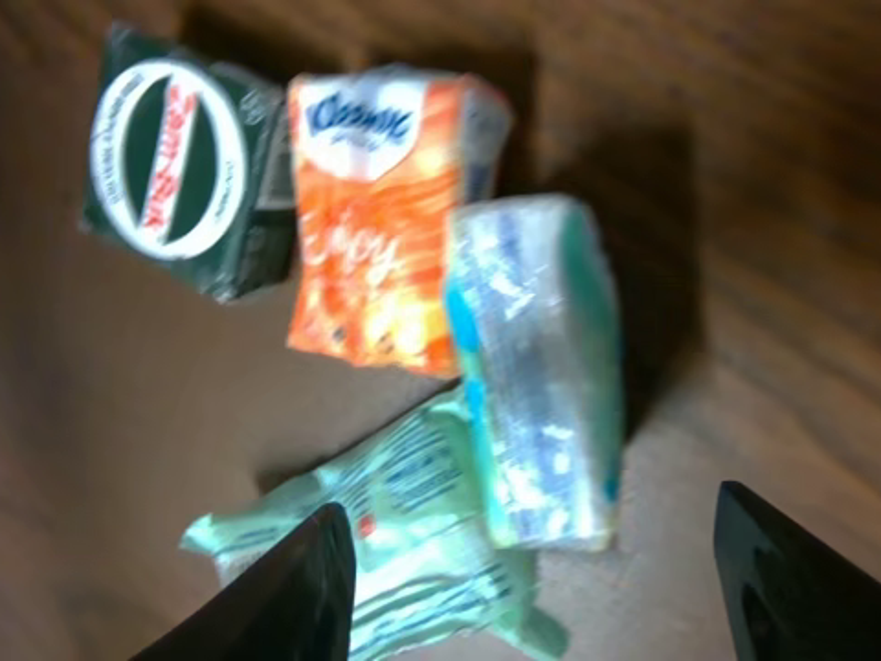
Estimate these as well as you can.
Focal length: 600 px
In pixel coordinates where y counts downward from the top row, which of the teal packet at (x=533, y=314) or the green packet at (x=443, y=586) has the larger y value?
The green packet
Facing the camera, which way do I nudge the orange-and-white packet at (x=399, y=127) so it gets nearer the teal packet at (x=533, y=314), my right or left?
Left
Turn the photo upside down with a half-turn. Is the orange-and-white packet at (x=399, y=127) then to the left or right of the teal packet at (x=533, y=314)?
Right
